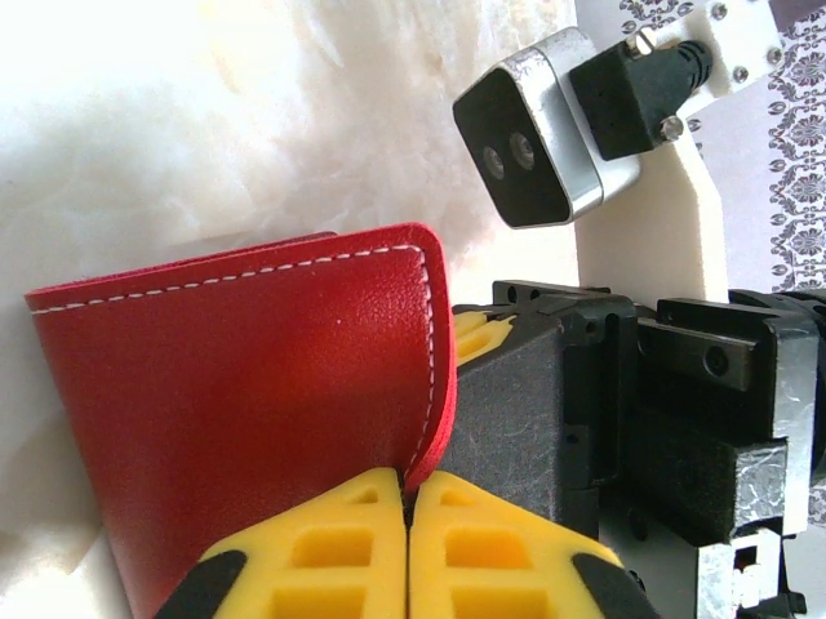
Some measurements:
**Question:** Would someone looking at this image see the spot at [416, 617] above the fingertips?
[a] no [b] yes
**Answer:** a

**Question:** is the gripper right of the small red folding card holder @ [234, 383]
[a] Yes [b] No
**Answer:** a

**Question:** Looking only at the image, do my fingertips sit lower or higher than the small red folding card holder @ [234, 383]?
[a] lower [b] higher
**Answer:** a

